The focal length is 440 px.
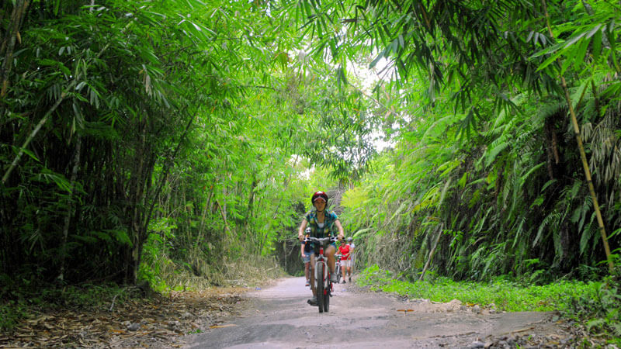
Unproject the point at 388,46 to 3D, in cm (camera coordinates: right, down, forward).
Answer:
(62, -101, 347)

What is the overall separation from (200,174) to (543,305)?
23.4 feet

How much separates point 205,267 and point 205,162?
167 inches

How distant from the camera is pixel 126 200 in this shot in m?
6.02

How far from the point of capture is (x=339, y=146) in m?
12.8

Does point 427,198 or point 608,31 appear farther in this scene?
point 427,198

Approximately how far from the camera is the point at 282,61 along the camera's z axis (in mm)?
6461

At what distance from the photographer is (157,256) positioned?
893 cm

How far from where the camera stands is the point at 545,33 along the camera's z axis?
4551mm

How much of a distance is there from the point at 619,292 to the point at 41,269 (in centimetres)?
559

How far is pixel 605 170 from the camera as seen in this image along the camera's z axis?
5.20 metres

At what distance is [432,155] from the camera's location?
899 cm

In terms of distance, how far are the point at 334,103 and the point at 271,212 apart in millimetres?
12062

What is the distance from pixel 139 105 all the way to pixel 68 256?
1.94 m

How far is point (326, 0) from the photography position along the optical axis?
4.62 metres

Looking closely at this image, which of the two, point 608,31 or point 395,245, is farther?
point 395,245

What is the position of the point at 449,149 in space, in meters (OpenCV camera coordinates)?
(2.65, -0.48, 8.41)

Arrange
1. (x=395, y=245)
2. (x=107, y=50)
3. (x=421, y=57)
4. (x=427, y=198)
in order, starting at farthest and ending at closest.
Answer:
(x=395, y=245) → (x=427, y=198) → (x=107, y=50) → (x=421, y=57)

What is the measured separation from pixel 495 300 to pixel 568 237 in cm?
134

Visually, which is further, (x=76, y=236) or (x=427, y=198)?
(x=427, y=198)

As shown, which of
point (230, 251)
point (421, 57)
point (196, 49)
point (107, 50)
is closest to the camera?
point (421, 57)

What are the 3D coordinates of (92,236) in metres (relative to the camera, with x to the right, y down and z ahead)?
(-2.71, 0.77, 5.48)

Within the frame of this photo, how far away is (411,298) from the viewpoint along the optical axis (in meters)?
7.65
